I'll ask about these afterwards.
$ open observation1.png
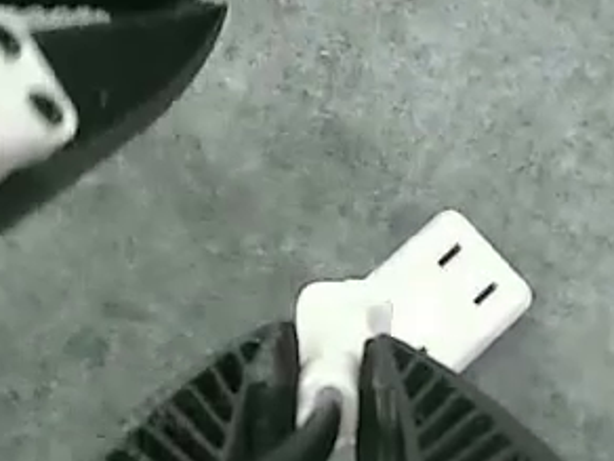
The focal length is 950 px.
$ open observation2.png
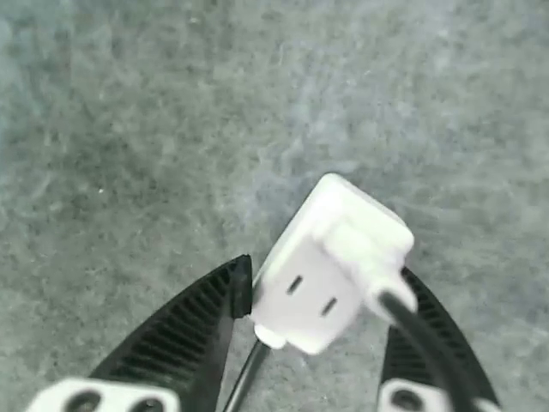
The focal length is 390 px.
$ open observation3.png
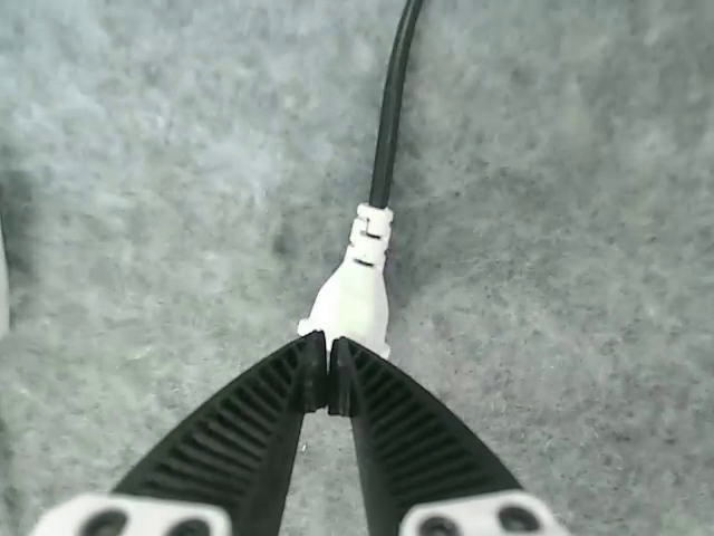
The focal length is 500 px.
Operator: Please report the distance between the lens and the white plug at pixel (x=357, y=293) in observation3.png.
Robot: 126 mm
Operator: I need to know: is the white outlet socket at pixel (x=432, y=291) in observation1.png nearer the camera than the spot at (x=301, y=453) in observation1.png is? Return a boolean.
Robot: false
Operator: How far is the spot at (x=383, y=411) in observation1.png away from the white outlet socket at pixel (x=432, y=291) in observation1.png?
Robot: 101 mm
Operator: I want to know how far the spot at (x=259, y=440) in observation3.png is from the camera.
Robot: 90 mm
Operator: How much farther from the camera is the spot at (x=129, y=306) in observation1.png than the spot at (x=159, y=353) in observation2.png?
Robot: 142 mm
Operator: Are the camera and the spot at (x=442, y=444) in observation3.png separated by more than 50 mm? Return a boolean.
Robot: true
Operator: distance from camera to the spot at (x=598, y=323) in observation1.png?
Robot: 235 mm
